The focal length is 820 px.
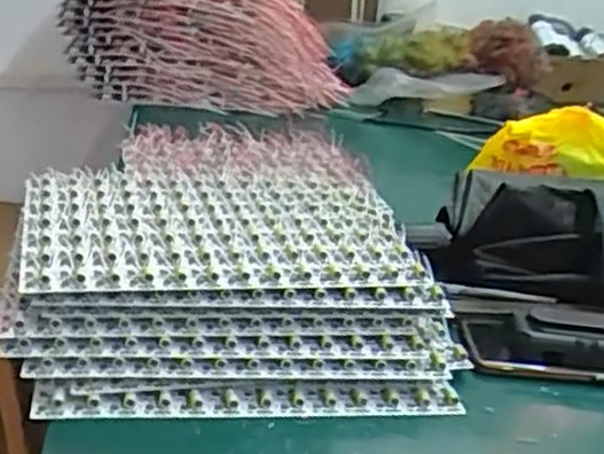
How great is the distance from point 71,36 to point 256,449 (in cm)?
92.3

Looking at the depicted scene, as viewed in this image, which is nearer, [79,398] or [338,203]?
[79,398]

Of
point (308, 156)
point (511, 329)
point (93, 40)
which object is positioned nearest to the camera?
point (511, 329)

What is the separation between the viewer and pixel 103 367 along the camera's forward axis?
1.757 ft

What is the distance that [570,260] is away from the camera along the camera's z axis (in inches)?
28.29

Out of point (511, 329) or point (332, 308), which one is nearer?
point (332, 308)

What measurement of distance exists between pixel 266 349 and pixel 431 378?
12.0 centimetres

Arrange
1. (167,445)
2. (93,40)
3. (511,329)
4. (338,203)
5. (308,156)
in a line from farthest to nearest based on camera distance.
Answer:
1. (93,40)
2. (308,156)
3. (338,203)
4. (511,329)
5. (167,445)

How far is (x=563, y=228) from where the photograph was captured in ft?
2.376

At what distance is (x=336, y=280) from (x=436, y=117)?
73.7 cm

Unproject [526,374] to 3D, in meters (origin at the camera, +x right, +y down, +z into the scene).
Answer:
(0.168, 0.110, 0.618)

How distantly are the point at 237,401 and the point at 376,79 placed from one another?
857mm

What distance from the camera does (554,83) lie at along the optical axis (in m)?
1.275

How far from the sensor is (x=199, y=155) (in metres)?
1.038

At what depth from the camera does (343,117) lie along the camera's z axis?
1.282m

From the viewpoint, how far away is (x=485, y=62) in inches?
48.80

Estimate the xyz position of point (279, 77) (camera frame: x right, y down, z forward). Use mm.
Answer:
(-35, -227, 1259)

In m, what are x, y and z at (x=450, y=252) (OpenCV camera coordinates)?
(0.137, 0.024, 0.761)

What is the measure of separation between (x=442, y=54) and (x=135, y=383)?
0.889 metres

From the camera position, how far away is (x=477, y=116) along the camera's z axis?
1.303 metres

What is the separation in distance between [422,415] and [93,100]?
0.873 metres

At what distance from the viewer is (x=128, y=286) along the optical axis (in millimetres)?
553

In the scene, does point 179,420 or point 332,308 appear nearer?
point 179,420
